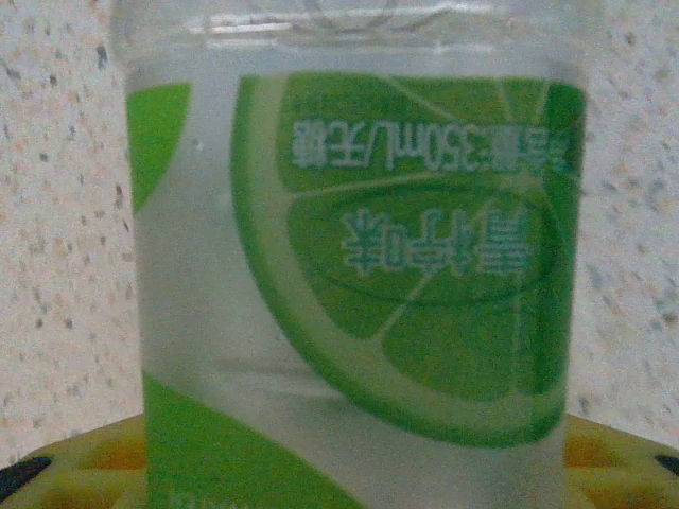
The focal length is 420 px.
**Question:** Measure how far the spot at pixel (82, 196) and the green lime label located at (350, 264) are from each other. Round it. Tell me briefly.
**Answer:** Somewhere around 9 centimetres.

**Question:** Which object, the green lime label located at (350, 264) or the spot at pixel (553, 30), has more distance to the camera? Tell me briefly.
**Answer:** Farther: the spot at pixel (553, 30)

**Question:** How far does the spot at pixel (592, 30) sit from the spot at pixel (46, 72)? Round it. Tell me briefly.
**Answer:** Around 13 centimetres, point to point.

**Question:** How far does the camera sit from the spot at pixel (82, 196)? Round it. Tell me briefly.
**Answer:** 11 centimetres from the camera.

